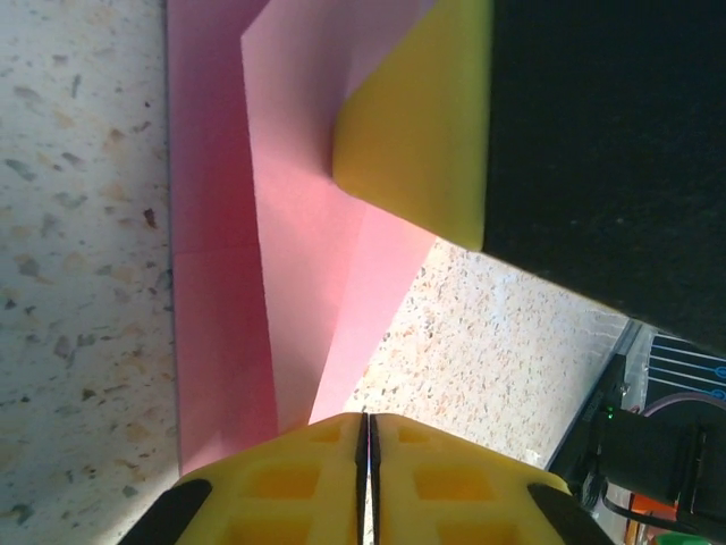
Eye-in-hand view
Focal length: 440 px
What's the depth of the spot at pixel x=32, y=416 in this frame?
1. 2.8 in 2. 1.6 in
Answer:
1
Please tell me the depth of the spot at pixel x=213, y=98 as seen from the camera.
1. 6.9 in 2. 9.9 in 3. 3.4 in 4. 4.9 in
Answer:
3
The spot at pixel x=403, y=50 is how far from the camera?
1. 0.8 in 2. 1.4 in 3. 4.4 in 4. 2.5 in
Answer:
4
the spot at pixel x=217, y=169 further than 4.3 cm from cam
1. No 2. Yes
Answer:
2
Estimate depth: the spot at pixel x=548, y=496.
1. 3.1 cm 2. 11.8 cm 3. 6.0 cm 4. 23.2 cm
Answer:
3
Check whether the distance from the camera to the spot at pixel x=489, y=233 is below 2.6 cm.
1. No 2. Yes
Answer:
1
